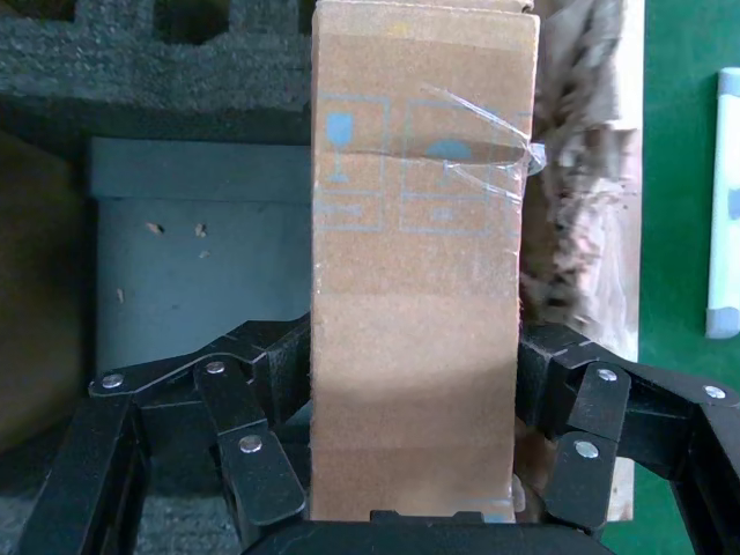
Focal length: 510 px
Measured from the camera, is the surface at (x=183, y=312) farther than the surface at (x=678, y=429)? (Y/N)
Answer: Y.
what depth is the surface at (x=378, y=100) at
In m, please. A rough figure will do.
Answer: 0.12
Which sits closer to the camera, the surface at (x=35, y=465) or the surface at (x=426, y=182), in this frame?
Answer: surface at (x=426, y=182)
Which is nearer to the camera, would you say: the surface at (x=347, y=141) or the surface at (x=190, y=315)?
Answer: surface at (x=347, y=141)
